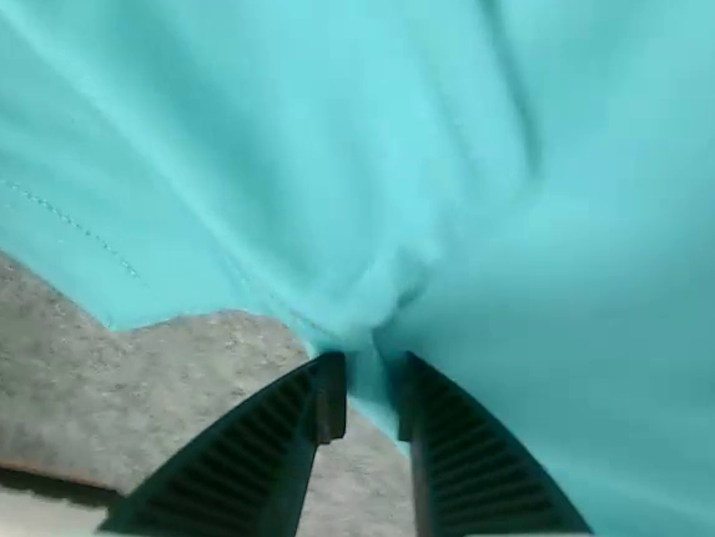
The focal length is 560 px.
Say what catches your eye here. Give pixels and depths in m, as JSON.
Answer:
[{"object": "teal shirt", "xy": [494, 204], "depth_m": 0.111}]

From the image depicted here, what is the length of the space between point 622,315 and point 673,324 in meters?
0.011

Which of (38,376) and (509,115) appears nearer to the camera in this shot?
(509,115)

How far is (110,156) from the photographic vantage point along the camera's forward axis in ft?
0.407

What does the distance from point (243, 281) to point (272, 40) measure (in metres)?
0.054

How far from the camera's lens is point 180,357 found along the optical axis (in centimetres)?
16.1

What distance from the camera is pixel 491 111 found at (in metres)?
0.101

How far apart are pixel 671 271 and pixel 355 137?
0.229 feet

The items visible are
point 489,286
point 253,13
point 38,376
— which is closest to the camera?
point 253,13

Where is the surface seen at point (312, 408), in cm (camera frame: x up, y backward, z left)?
(-2.9, -11.5, 0.9)

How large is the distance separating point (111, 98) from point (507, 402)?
0.112 meters

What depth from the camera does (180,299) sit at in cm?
14.6

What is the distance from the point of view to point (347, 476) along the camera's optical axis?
179mm

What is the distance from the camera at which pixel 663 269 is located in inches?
4.46

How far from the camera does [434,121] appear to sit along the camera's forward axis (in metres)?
0.104

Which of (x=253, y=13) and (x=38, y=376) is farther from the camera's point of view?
(x=38, y=376)

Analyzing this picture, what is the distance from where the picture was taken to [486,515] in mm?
82

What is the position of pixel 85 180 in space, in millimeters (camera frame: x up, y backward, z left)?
(20, -131, 62)
